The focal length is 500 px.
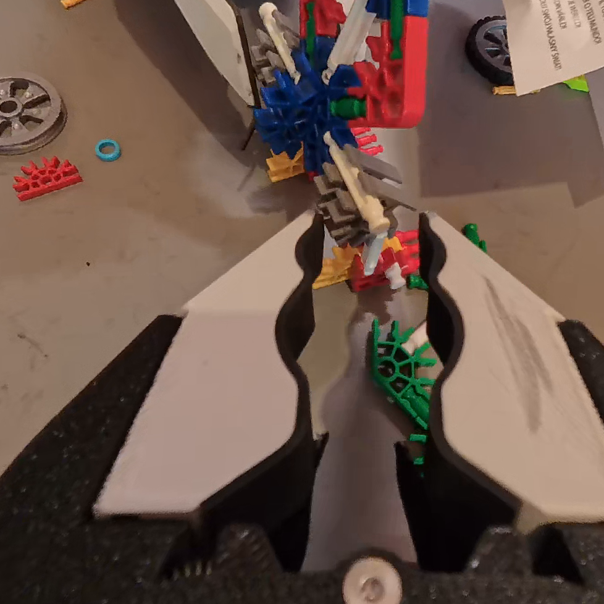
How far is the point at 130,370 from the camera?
0.09 metres

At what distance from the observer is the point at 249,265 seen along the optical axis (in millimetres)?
112

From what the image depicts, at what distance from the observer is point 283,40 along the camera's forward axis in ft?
0.48

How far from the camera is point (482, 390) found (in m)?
0.08

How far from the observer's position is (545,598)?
4.9 centimetres

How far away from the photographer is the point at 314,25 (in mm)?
132

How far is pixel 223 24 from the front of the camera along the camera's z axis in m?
0.16

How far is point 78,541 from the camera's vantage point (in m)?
0.07
